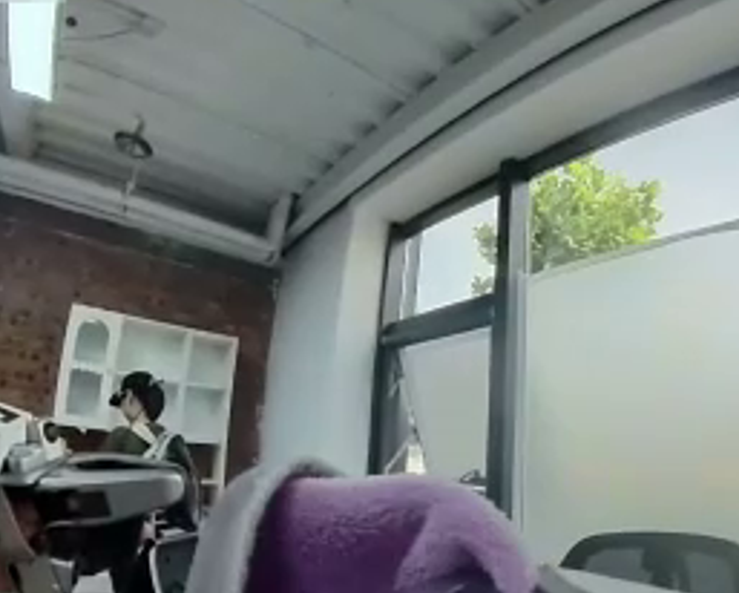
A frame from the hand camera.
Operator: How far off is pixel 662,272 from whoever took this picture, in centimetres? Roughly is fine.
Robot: It's roughly 123 centimetres from the lens.
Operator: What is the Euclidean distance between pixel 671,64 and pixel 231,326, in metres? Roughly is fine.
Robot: They're about 3.06 metres apart.
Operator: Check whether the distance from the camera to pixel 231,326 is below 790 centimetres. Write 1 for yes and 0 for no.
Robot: 1
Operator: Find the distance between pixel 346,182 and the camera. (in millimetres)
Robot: 2577 millimetres or so.
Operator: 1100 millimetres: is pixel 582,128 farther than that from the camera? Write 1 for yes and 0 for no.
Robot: 1
